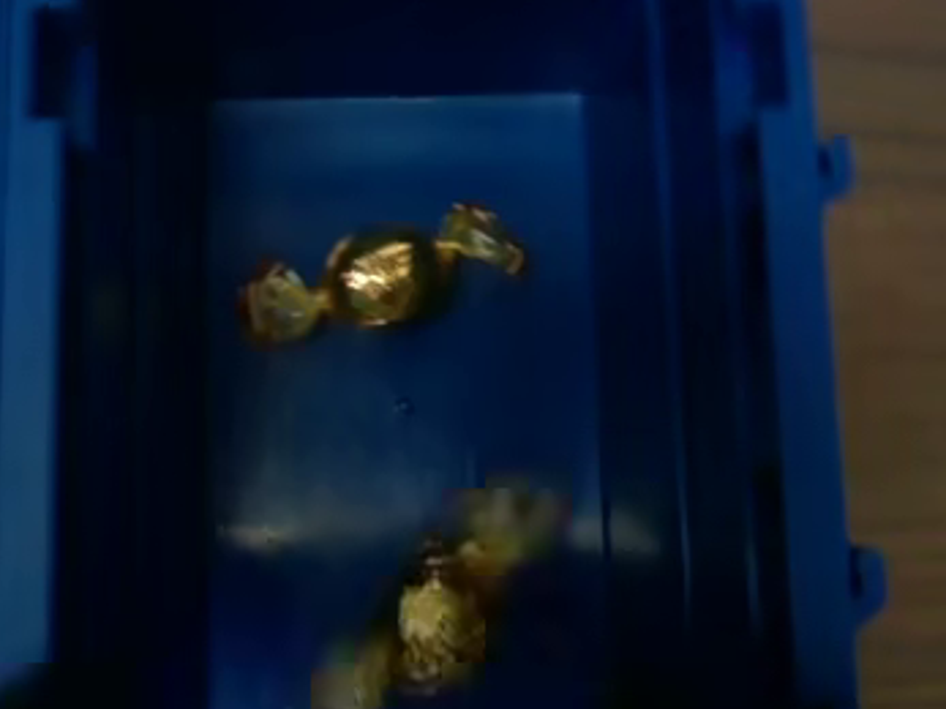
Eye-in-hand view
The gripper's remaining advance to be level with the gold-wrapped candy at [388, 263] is 0.09 m.
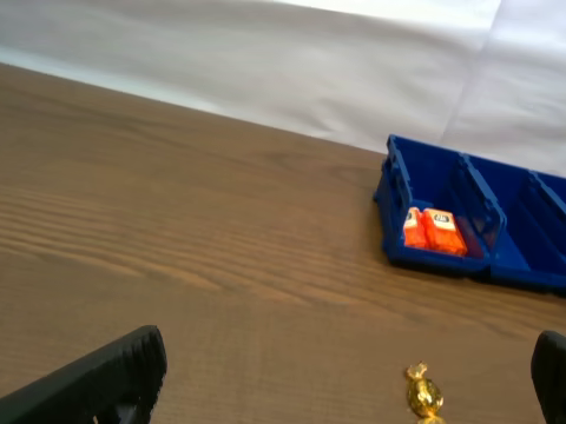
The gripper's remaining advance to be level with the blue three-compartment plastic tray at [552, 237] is 0.31 m.
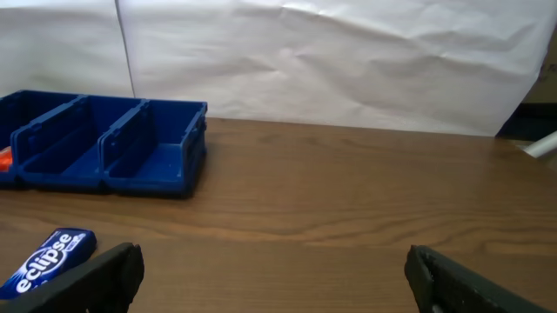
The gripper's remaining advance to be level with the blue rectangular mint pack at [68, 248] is 0.12 m.
